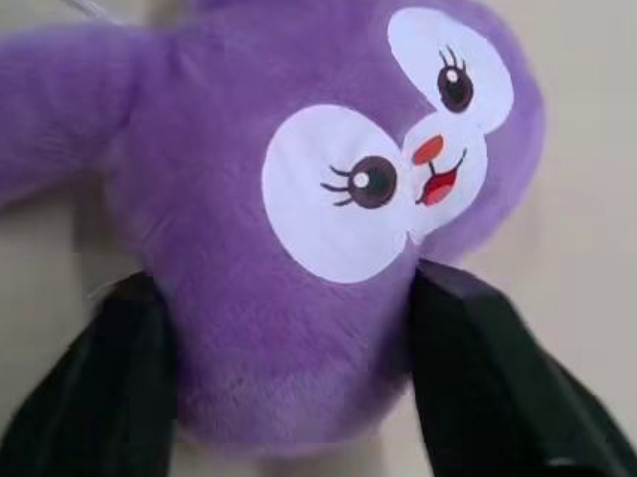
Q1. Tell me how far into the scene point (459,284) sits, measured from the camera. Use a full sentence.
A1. The estimated depth of point (459,284) from the camera is 88mm.

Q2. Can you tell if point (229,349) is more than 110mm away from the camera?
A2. no

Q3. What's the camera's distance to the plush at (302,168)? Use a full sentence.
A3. The plush at (302,168) appears at a camera distance of 92mm.

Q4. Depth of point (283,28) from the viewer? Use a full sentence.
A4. From the viewpoint of this photo, point (283,28) is 101mm away.

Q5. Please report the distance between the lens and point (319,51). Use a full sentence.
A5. From the lens, point (319,51) is about 100mm away.

